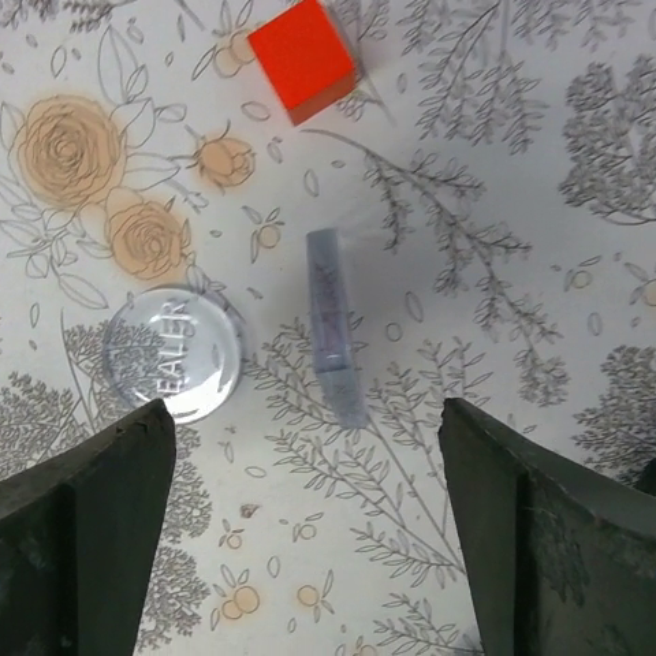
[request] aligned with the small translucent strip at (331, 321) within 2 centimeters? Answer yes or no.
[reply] no
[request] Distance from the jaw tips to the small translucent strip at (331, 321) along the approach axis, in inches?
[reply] ~2.1 inches
